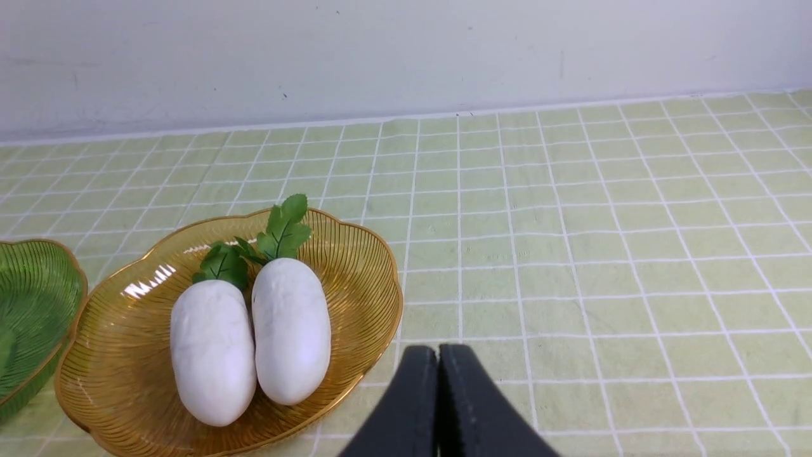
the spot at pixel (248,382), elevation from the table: 1.3 inches
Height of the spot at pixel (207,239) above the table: 1.5 inches
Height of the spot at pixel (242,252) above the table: 1.7 inches
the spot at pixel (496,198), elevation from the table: 0.0 inches
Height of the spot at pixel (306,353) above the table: 1.8 inches
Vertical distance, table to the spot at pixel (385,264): 1.2 inches
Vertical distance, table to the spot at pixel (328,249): 0.9 inches
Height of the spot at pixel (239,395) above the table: 1.2 inches
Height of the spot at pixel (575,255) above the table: 0.0 inches
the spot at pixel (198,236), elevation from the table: 1.6 inches
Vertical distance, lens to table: 13.3 inches
